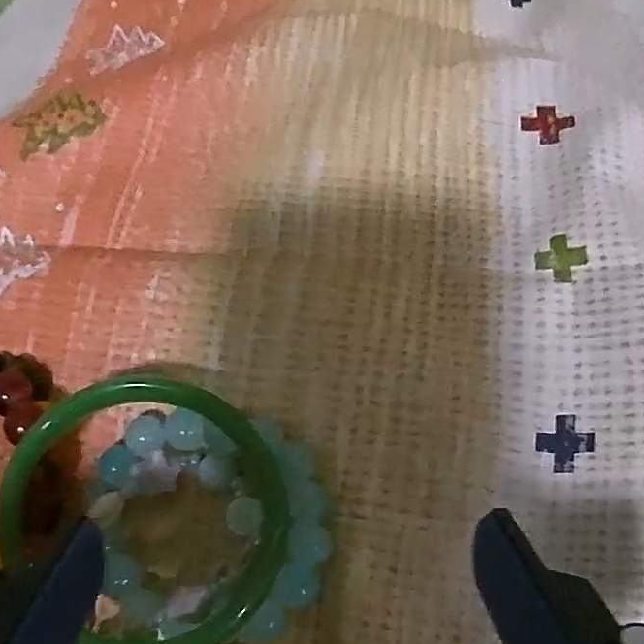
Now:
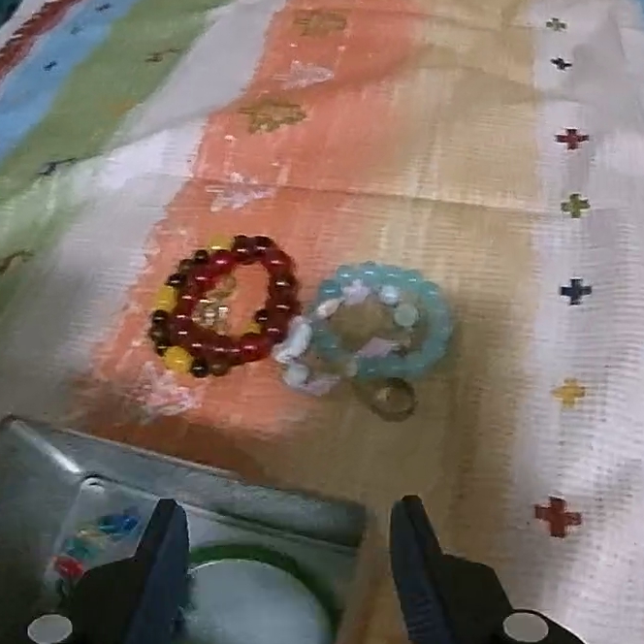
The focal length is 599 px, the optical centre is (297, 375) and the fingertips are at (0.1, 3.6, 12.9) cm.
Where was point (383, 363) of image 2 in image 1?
[210, 617]
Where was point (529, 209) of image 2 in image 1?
[479, 266]
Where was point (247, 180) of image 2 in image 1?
[20, 241]
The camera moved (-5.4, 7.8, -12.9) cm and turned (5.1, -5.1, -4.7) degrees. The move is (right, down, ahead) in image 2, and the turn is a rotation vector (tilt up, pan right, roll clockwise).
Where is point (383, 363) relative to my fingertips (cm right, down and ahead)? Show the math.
Match in image 1: (210, 617)
Lens distortion: significant, but it mostly cancels in the depth
Without the rotation = (210, 617) rotated by (-5.1, 5.1, 4.7) degrees = (239, 672)
Disparity in y = 672 - 363 = 309 px
Pixels from centre = 672 - 375 = 297 px
Depth = (focal length * move down - pixels from centre * move ahead) / disparity = (599 * 7.8 - 297 * (-12.9)) / 309 = (4672.2 - (-3831.3)) / 309 = 8503.5 / 309 = 27.5 cm
Right of the camera = (x - centre x) * depth / focal length = (383 - 297) * 27.5 / 599 = 3.9 cm
Down from the camera = (y - centre y) * depth / focal length = (363 - 375) * 27.5 / 599 = -0.6 cm
Offset = (right, down, depth) - fingertips = (3.9, -0.6, 27.5) - (0.1, 3.6, 12.9) = (3.8, -4.2, 14.6) cm
Between the fingers? no
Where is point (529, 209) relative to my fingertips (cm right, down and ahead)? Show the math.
Match in image 1: (479, 266)
Lens distortion: too large to triangulate
Depth by eye ~ 29.9 cm
Right of the camera ~ 12.6 cm
Down from the camera ~ -9.1 cm
Offset = (right, down, depth) - fingertips = (12.6, -9.1, 29.9) - (0.1, 3.6, 12.9) = (12.5, -12.7, 17.0) cm
Between the fingers? no
